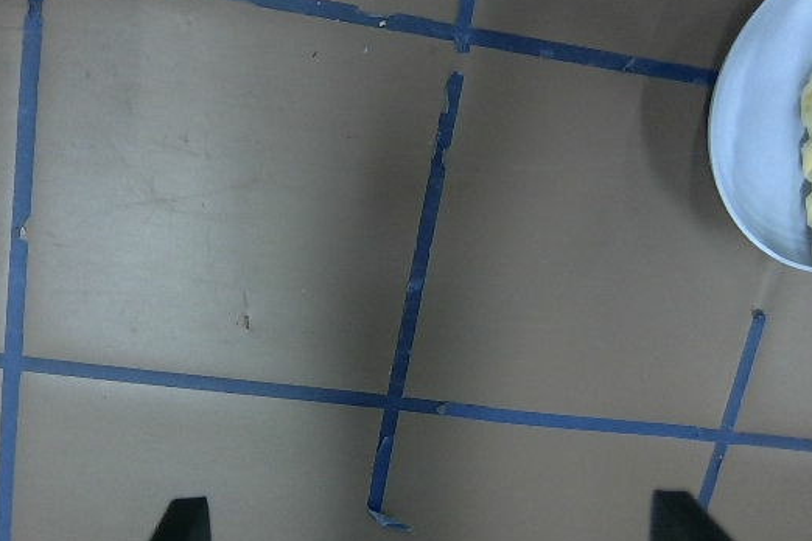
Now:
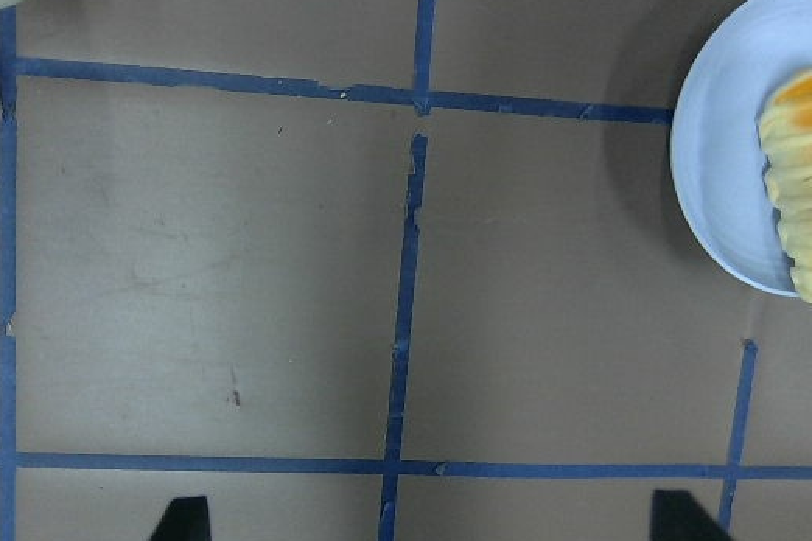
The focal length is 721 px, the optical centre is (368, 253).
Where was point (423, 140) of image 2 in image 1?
[460, 79]
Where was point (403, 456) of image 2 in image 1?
[406, 393]
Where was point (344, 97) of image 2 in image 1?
[383, 25]
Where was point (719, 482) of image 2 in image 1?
[710, 445]
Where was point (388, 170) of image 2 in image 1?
[420, 106]
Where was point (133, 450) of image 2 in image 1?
[139, 364]
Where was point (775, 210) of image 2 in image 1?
[806, 183]
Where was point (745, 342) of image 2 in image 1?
[755, 312]
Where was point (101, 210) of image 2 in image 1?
[125, 120]
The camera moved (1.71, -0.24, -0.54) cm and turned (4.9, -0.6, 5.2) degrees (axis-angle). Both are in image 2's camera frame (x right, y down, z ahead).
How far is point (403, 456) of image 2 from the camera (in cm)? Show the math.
Same point in image 1: (406, 393)
Lens distortion: small
Corrected for the turn = (406, 393) rotated by (-4.9, 0.6, -5.2) degrees = (430, 454)
Parallax in x = 430 - 403 = 27 px
Pixels from centre = 430 - 368 = 62 px
Depth = (focal length · move right - pixels from centre · move ahead) / parallax = (721 · 1.71 - 62 · (-0.54)) / 27 = (1232.91 - (-33.48)) / 27 = 1266.39 / 27 = 46.9 cm
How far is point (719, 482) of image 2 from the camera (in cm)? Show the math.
Same point in image 1: (710, 445)
Lens distortion: small
Corrected for the turn = (710, 445) rotated by (-4.9, 0.6, -5.2) degrees = (747, 480)
Parallax in x = 747 - 719 = 28 px
Pixels from centre = 747 - 368 = 379 px
Depth = (focal length · move right - pixels from centre · move ahead) / parallax = (721 · 1.71 - 379 · (-0.54)) / 28 = (1232.91 - (-204.66)) / 28 = 1437.57 / 28 = 51.3 cm
